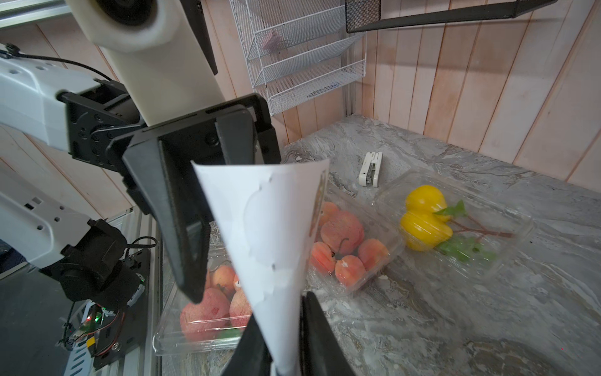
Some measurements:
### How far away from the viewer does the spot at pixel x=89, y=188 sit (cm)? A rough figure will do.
I'd estimate 58 centimeters.

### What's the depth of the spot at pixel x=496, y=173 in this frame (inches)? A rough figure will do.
The spot at pixel x=496, y=173 sits about 16 inches away.

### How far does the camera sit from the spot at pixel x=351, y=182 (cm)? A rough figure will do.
It's roughly 50 centimeters from the lens.

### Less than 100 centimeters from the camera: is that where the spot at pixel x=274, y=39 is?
yes

